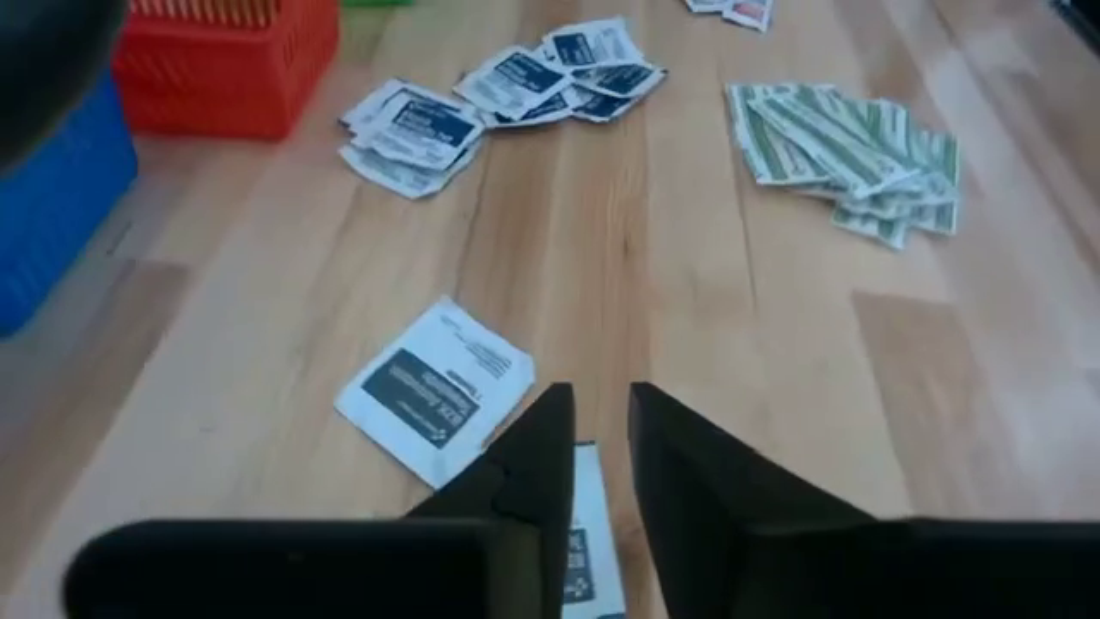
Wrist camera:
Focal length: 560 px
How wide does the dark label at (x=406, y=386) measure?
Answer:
0.020 m
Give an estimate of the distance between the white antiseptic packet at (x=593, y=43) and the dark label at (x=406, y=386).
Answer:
0.238 m
